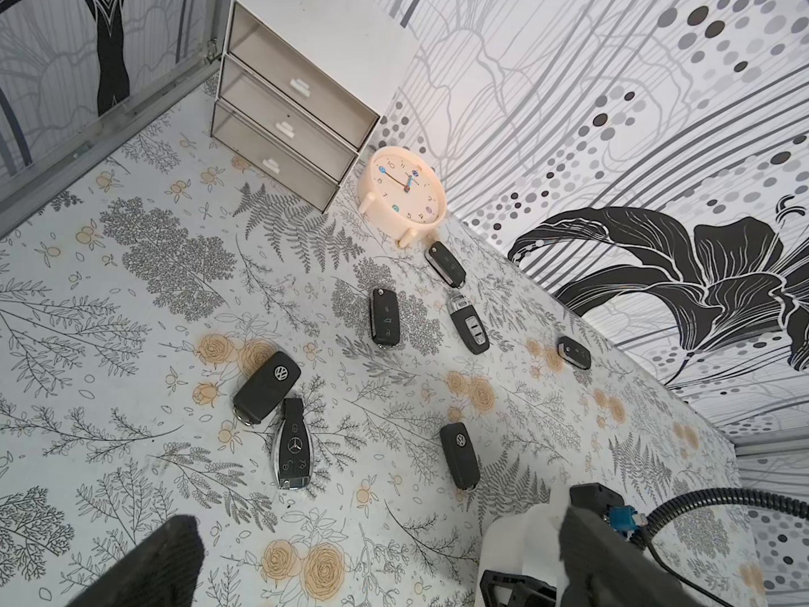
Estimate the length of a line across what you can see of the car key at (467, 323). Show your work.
Actual span: about 8.1 cm
Opposite edges: (454, 294), (481, 352)
Span in the image = sqrt((481 - 454)^2 + (352 - 294)^2) = 64 px
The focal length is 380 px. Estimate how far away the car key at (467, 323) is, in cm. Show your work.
Distance = focal length * actual span / span in the image = 380 * 8.1 / 64 = 48.1 cm
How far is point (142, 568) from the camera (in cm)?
7.4
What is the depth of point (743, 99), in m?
0.423
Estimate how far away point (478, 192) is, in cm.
59.3
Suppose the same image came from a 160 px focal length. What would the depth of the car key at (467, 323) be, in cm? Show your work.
Distance = focal length * actual span / span in the image = 160 * 8.1 / 64 = 20.2 cm
